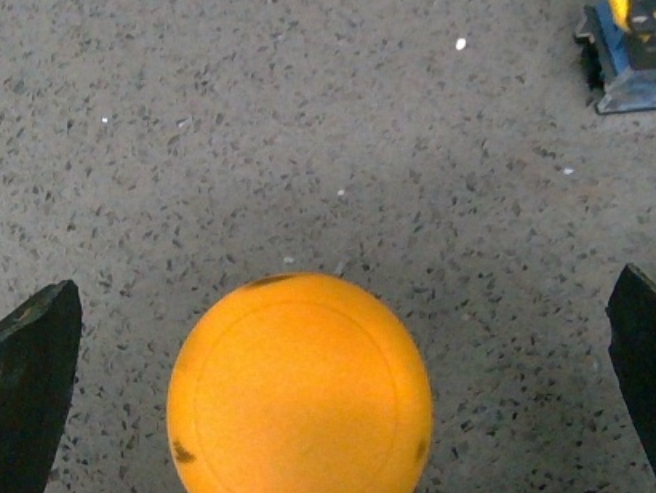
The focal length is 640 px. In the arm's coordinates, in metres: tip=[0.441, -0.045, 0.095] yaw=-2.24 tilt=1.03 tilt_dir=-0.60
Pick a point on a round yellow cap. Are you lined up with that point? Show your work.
Round yellow cap: at (298, 405)
Spot straight below the gripper: (330, 295)
Offset right in the picture ≈ -0.005 m
Offset up in the picture ≈ -0.018 m
Picture right, in the arm's axes = (cos(yaw), sin(yaw)) = (cos(-2.24), sin(-2.24)) = (-0.620, -0.784)
Picture up, in the arm's axes = (-sin(yaw), cos(yaw)) = (0.784, -0.620)
Move = offset right × picture right + offset up × picture up = -0.005 × (-0.620, -0.784) + (-0.018) × (0.784, -0.620) = (-0.011, 0.015) m
Goal = tip + move = (0.441, -0.045) + (-0.011, 0.015) = (0.430, -0.030) m
Length of the move = √((-0.011)² + 0.015²) = 0.019 m
Lined up (within 0.02 m)? 0.019 < 0.02, so yes
